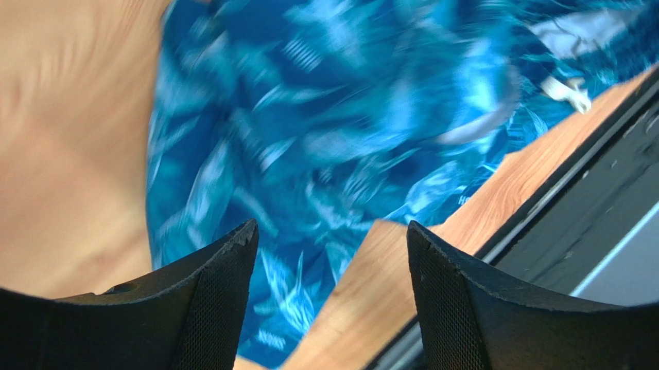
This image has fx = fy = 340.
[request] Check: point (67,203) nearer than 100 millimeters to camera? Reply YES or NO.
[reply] NO.
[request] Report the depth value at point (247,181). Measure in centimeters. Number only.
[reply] 25.0
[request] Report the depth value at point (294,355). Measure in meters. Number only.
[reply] 0.318
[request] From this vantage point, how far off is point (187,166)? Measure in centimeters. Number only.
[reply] 24.5
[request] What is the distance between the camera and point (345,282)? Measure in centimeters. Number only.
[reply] 31.8
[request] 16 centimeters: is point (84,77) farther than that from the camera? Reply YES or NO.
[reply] YES.
